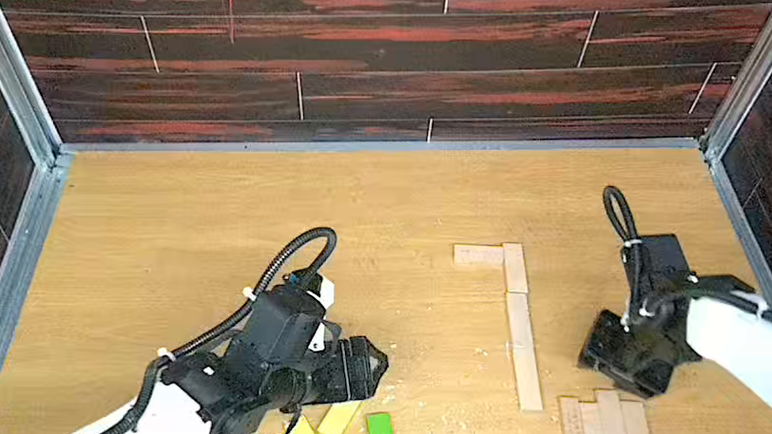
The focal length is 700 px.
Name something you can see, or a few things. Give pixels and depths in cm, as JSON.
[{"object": "natural wood block lying crosswise", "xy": [481, 254], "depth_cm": 106.7}, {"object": "natural wood block", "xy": [523, 336], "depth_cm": 98.1}, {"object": "short green block", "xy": [381, 424], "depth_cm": 90.0}]
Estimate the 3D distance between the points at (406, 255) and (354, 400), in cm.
39.0
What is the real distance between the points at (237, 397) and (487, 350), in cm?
47.5
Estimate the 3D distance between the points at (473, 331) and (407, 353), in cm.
10.1
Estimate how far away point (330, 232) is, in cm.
68.1
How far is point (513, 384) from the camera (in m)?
0.935
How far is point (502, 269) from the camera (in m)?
1.052
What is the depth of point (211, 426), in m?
0.570
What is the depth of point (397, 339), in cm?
98.6
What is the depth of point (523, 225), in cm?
111.1
